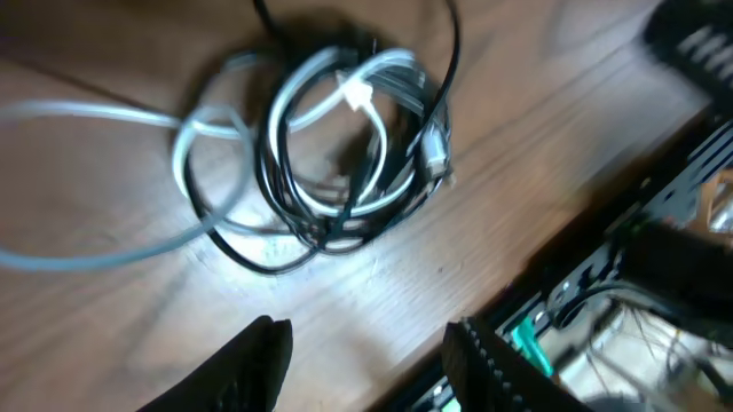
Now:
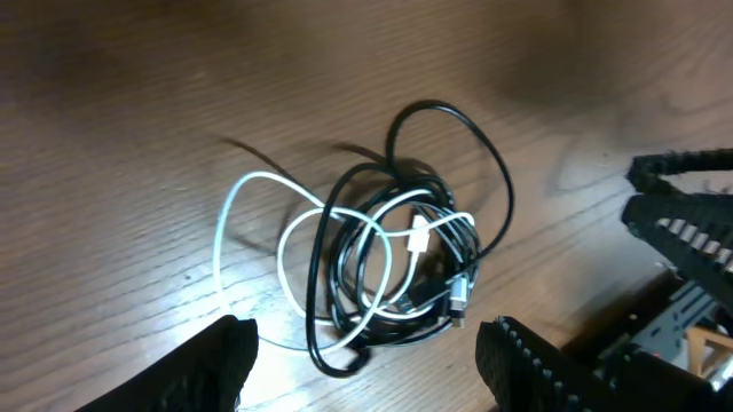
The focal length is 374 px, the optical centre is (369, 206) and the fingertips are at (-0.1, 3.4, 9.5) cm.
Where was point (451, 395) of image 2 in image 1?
[448, 294]
